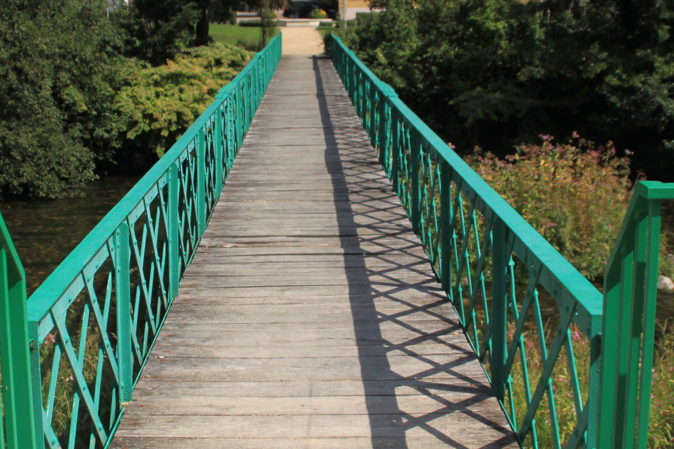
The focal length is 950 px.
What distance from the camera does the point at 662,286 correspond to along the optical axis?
37.1 ft

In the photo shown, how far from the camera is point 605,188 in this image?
13.4 meters

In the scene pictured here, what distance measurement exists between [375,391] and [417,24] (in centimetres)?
2322

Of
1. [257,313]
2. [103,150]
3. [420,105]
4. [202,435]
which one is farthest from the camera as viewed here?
[420,105]

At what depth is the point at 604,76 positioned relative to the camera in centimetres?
2168

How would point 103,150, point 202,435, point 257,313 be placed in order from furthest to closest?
point 103,150, point 257,313, point 202,435

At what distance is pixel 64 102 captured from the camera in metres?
19.5

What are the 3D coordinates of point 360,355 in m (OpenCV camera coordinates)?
(0.12, 0.67, 4.95)

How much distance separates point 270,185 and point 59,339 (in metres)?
6.76

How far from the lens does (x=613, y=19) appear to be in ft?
70.0

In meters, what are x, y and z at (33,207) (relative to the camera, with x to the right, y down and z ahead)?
(-5.86, -0.34, 18.17)

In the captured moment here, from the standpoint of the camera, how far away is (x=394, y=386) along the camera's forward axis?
4.52 metres

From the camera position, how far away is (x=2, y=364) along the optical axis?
274cm

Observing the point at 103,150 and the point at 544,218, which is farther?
the point at 103,150

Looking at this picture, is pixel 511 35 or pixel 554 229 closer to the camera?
pixel 554 229

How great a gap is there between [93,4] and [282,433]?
1670 centimetres

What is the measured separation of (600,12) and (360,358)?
18.3m

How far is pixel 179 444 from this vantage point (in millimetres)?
3900

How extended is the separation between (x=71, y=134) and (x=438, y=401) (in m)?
16.3

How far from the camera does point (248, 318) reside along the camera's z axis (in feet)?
18.3

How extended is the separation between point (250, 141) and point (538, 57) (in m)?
11.0

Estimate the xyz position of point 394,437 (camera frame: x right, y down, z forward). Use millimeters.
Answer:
(234, 878, 3981)

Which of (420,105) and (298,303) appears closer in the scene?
(298,303)
